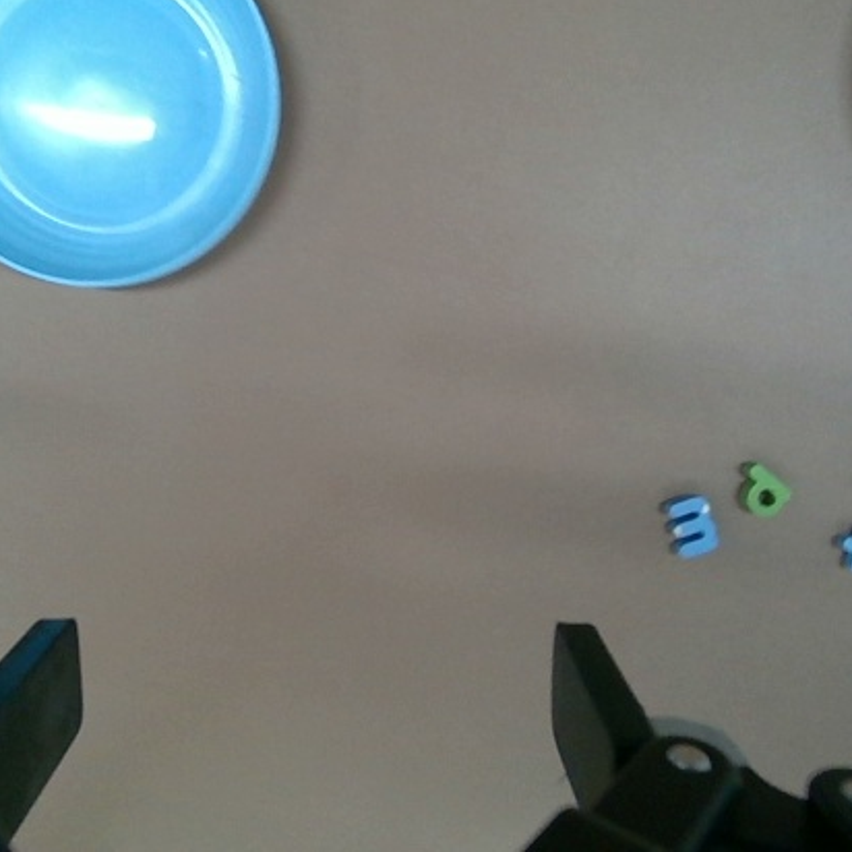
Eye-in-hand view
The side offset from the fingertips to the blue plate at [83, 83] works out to 14.5 cm to the left.
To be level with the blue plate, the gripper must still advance 29.0 cm.
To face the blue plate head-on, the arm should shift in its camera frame up.
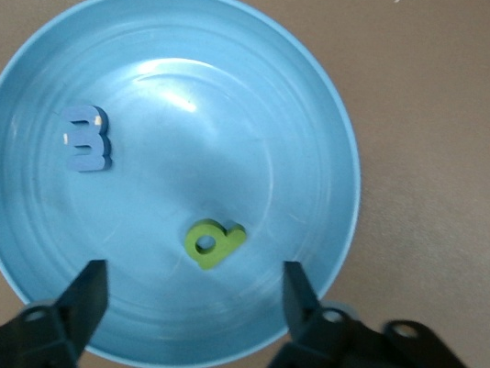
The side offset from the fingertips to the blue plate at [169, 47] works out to 1.5 cm to the left.
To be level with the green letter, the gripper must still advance 3.7 cm.
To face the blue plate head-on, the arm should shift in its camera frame up.
